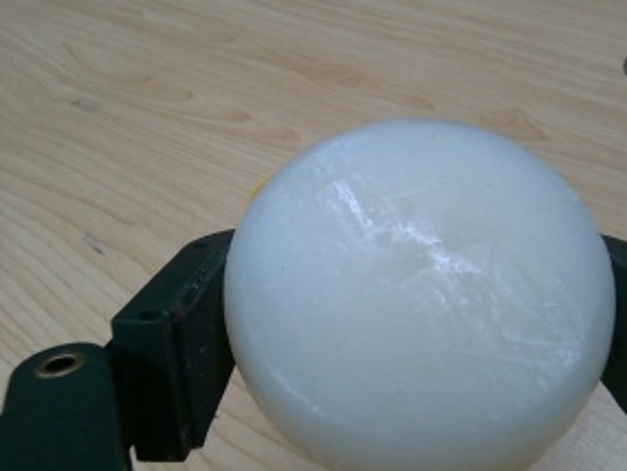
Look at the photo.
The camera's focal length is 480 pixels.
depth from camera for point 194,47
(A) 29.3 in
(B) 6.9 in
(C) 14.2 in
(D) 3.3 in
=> (C)
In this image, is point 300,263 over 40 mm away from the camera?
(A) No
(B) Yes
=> (B)
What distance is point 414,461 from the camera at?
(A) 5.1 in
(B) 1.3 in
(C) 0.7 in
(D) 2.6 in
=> (D)
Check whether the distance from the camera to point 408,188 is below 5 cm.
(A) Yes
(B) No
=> (B)
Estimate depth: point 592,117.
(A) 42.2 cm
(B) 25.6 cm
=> (B)
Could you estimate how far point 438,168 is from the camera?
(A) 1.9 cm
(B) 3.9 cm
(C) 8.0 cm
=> (C)
